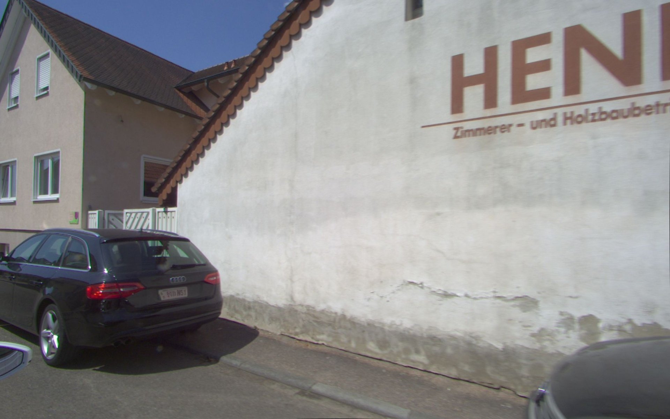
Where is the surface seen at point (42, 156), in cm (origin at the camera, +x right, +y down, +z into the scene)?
(-931, -182, 1089)

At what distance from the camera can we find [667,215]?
102 inches

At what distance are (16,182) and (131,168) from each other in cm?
546

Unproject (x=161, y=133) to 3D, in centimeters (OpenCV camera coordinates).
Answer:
(-571, -259, 1124)

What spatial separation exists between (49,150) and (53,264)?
8862 millimetres

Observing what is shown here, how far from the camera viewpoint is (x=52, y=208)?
33.5 ft

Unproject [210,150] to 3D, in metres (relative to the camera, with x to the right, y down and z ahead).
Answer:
(-2.11, -1.06, 5.78)

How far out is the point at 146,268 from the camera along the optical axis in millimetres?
4561

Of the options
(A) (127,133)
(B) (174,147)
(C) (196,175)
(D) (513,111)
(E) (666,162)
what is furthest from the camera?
(B) (174,147)

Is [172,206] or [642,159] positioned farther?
[172,206]

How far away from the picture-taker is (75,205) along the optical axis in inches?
375

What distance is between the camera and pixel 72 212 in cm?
954

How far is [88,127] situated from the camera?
30.8 feet

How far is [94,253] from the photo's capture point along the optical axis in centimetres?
367

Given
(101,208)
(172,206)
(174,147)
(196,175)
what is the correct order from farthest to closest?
1. (174,147)
2. (101,208)
3. (172,206)
4. (196,175)

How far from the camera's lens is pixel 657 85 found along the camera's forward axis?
2.67 meters

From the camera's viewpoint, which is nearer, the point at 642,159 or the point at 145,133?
the point at 642,159

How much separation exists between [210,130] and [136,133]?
6365 millimetres

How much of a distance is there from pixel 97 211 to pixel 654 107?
10.7 metres

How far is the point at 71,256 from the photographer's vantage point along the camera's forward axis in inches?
158

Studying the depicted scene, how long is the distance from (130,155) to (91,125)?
4.09 ft

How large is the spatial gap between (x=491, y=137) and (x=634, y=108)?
1053 mm

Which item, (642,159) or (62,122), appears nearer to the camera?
(642,159)
